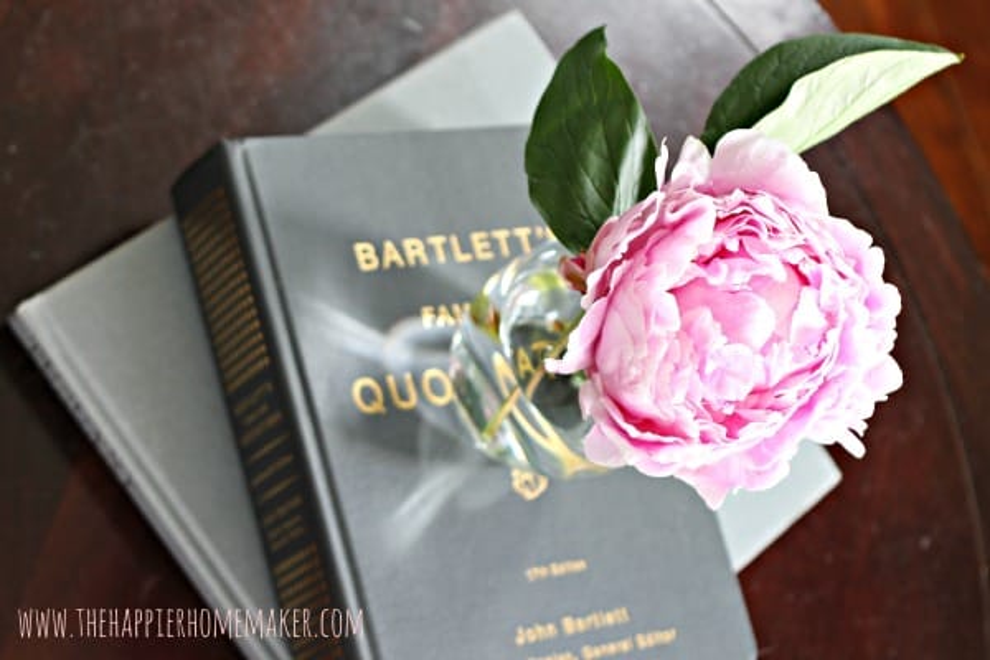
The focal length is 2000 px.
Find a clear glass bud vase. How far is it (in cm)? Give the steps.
Pixel: (517, 368)
Opposite edges: (517, 258), (527, 469)
Size in the image = √((527 − 517)² + (469 − 258)²) = 211 px
Real size ≈ 9.1 cm
Depth = focal length × real size ÷ size in the image = 2000 × 9.1 ÷ 211 = 86.3 cm
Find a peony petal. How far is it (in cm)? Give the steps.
Pixel: (764, 170)
Opposite edges: (685, 144), (824, 195)
Size in the image = √((824 − 685)² + (195 − 144)²) = 148 px
Real size ≈ 5.0 cm
Depth = focal length × real size ÷ size in the image = 2000 × 5.0 ÷ 148 = 67.6 cm
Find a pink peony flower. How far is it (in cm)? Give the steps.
Pixel: (730, 322)
Opposite edges: (670, 474), (796, 154)
Size in the image = √((796 − 670)² + (474 − 154)²) = 344 px
Real size ≈ 11.4 cm
Depth = focal length × real size ÷ size in the image = 2000 × 11.4 ÷ 344 = 66.3 cm
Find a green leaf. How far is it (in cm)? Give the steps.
Pixel: (784, 73)
Opposite edges: (705, 122), (939, 47)
Size in the image = √((939 − 705)² + (122 − 47)²) = 246 px
Real size ≈ 9.0 cm
Depth = focal length × real size ÷ size in the image = 2000 × 9.0 ÷ 246 = 73.2 cm
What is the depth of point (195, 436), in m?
0.891
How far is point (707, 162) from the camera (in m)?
0.680
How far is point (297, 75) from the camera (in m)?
0.976
